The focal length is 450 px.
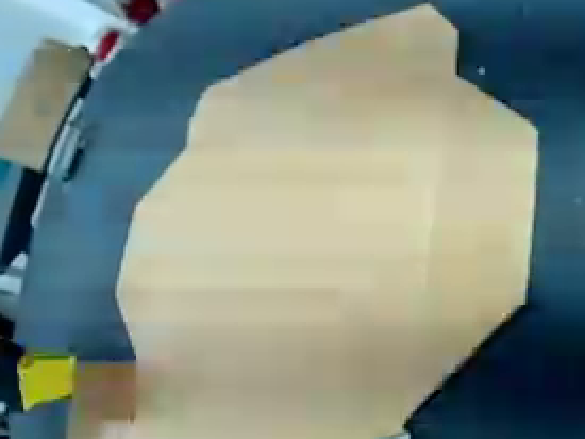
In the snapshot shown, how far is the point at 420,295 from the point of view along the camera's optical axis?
14.1 cm

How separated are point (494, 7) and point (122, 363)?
0.288 metres

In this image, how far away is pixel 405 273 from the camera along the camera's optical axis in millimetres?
148

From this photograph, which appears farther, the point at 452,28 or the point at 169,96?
the point at 169,96

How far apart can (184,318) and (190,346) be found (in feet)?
0.057

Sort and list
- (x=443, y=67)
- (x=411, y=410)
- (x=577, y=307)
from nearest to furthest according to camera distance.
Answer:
(x=577, y=307)
(x=411, y=410)
(x=443, y=67)

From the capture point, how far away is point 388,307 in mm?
148

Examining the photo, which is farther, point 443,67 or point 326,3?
point 326,3

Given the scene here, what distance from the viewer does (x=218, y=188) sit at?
24.9cm

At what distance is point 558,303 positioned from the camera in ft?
0.359

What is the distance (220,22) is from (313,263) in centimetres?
28.2

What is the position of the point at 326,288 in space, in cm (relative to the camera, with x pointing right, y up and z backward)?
(1.3, -2.7, -17.0)

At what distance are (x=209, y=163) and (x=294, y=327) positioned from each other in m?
0.131

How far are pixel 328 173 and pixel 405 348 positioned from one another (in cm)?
8.5

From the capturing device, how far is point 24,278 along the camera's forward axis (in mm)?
635

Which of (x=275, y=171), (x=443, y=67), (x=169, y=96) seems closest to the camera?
(x=443, y=67)

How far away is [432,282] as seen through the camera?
13.9 centimetres

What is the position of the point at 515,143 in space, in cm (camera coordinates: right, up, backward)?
(7.3, 2.8, -13.6)

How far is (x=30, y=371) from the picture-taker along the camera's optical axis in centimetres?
21.1

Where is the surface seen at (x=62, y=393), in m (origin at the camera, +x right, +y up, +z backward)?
(-0.141, -0.089, -0.224)

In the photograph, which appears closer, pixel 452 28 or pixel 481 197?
pixel 481 197

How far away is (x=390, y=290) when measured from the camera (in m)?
0.149
